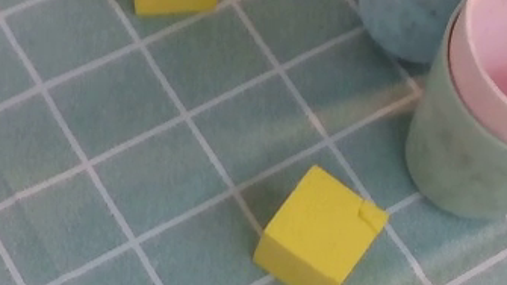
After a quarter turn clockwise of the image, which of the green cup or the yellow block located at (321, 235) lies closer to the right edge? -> the green cup
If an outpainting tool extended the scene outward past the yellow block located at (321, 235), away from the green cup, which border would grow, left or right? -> left
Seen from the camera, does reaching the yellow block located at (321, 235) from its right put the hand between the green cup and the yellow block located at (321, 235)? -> yes
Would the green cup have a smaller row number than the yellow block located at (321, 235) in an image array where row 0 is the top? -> yes
